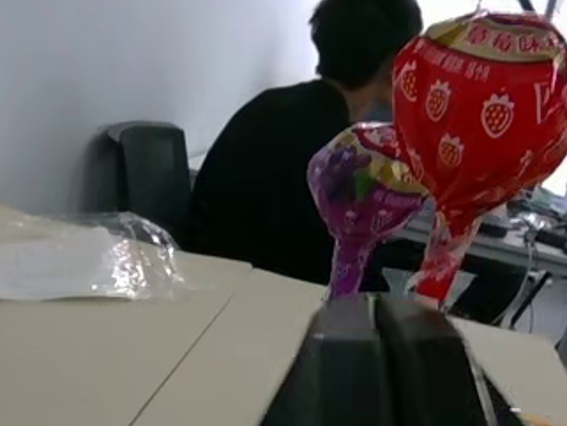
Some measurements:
### i need the depth for point (341, 99)
Round it.
roughly 44 inches

### i need the depth for point (421, 361)
Round it.
roughly 3 inches

### i need the depth for point (196, 303)
Round it.
roughly 29 inches

### i need the depth for point (11, 260)
Round it.
roughly 29 inches

### i need the depth for point (484, 16)
Round it.
roughly 6 inches

### i need the depth for point (350, 0)
Round it.
roughly 43 inches

### Is distance camera to point (453, 197) smaller than 12 inches?
yes

